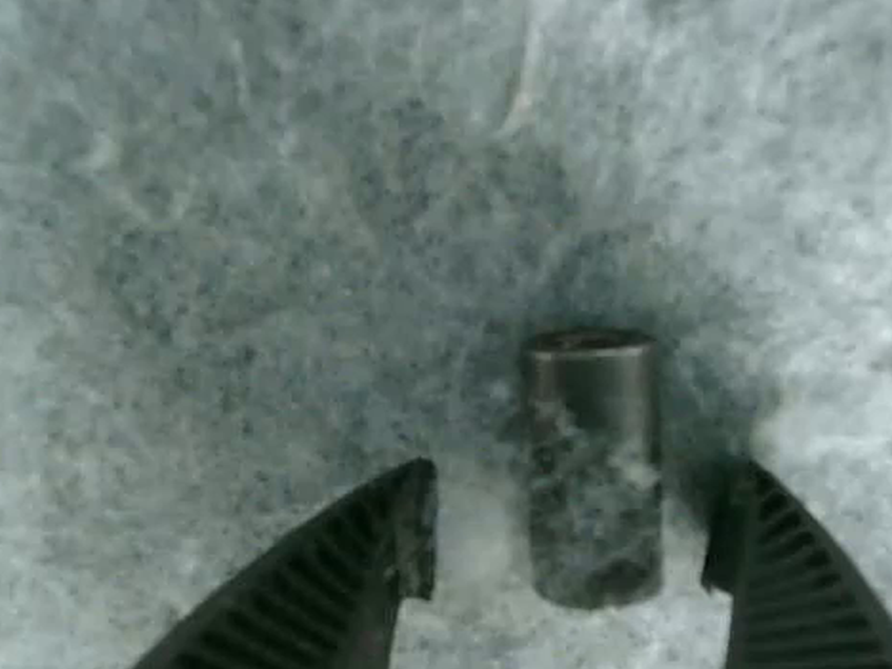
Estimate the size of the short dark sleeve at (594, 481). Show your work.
Actual size: about 3.7 cm
Endpoints: (592, 328), (596, 606)
Apparent size = sqrt((596 - 592)^2 + (606 - 328)^2) = 278 px
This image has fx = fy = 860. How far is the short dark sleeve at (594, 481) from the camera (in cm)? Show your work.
Depth = focal length * actual size / apparent size = 860 * 3.7 / 278 = 11.4 cm
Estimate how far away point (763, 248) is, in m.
0.114
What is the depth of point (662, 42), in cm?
11.0
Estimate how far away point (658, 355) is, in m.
0.118
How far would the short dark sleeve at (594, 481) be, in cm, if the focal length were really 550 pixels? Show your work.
Depth = focal length * actual size / apparent size = 550 * 3.7 / 278 = 7.3 cm
